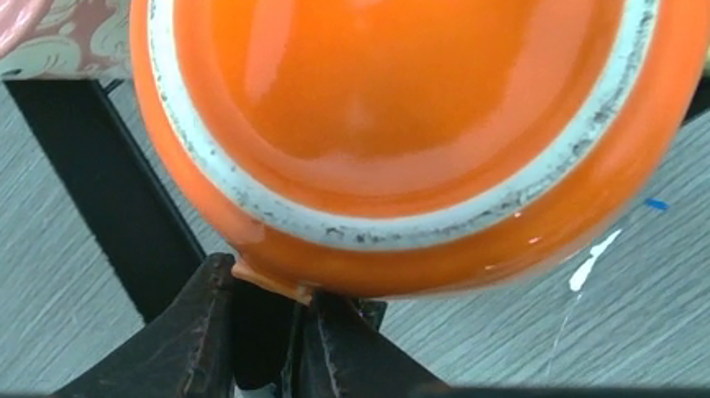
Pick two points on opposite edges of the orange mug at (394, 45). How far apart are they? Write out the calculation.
Real span ≈ 9.1 cm
Endpoints: (131, 45), (707, 45)
Span in the image = 707 - 131 = 576 px
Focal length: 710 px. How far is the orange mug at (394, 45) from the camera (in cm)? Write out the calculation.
Depth = focal length · real span / span in the image = 710 · 9.1 / 576 = 11.2 cm
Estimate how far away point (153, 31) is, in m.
0.123
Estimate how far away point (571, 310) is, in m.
0.257
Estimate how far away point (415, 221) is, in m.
0.109
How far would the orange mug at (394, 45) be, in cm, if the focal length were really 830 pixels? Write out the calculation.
Depth = focal length · real span / span in the image = 830 · 9.1 / 576 = 13.1 cm
